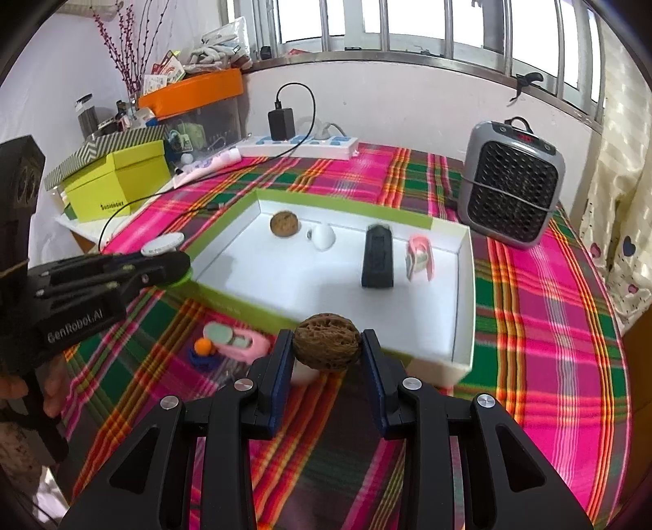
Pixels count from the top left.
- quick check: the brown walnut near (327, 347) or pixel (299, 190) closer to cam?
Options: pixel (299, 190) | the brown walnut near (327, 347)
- the brown walnut near (327, 347)
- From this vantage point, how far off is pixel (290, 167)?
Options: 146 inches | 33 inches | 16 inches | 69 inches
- 16 inches
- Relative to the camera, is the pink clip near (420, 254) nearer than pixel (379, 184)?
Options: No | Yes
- Yes
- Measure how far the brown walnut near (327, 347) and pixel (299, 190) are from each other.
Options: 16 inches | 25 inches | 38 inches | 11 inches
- 11 inches
